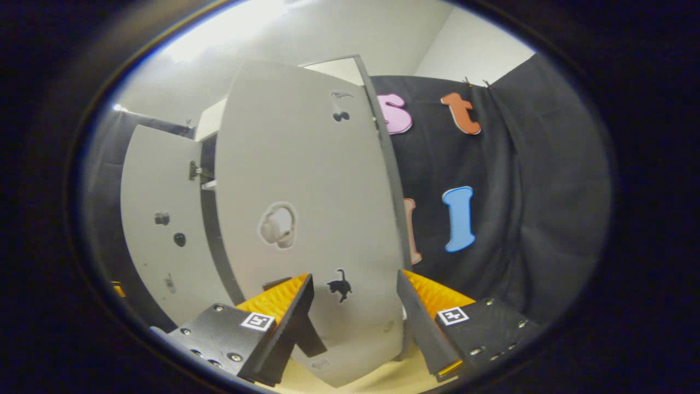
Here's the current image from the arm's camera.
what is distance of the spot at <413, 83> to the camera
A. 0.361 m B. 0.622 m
B
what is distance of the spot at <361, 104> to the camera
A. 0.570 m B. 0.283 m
B
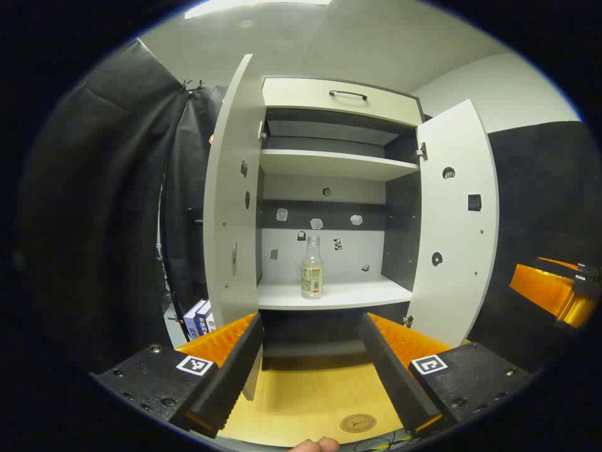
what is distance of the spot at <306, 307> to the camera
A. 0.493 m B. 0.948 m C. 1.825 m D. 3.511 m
A
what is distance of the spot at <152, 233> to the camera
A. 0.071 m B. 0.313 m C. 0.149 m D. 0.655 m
D
